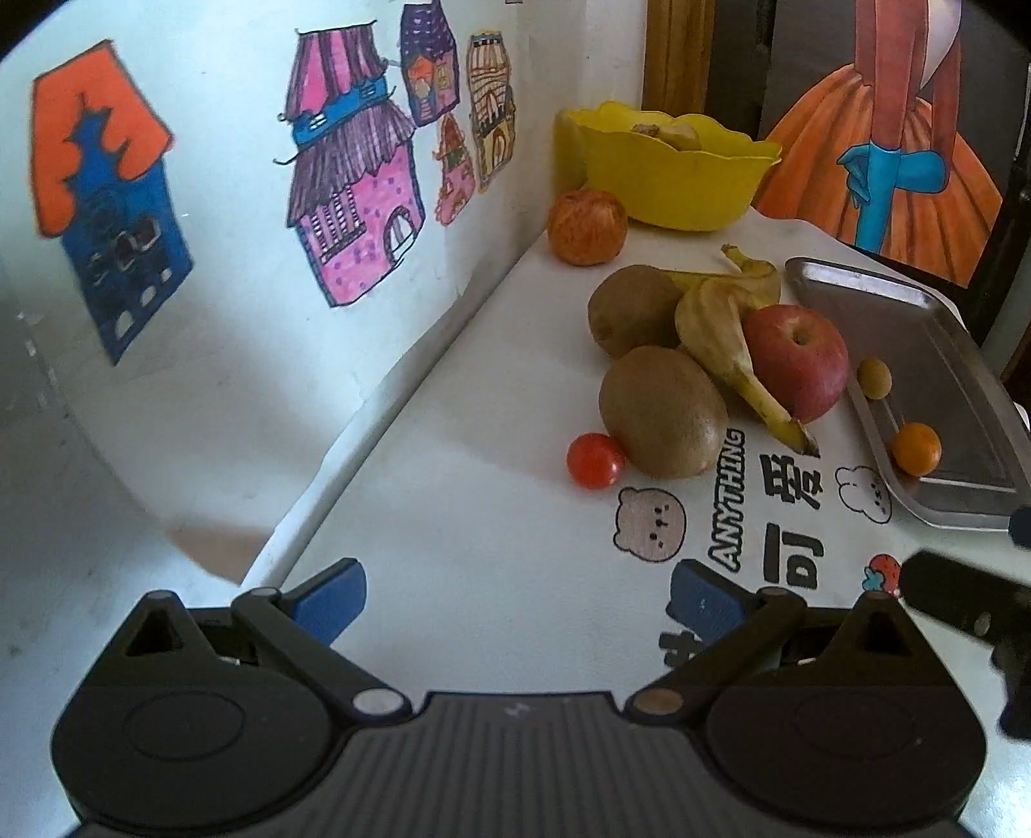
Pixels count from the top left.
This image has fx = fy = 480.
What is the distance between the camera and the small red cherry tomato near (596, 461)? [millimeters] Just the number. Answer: 199
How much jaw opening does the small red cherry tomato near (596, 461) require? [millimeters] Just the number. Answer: 24
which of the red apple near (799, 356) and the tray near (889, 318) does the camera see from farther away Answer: tray
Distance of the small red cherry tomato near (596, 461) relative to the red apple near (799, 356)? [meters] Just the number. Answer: 0.117
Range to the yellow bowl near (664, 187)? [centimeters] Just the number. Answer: 34.9
